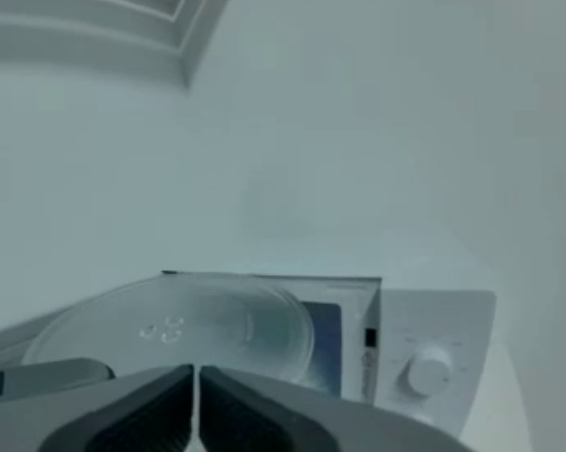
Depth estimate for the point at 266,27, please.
0.615 m

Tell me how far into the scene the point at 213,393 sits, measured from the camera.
0.082 m

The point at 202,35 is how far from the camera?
0.720 m

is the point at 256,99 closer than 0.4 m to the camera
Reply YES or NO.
NO

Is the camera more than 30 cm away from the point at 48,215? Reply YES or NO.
YES

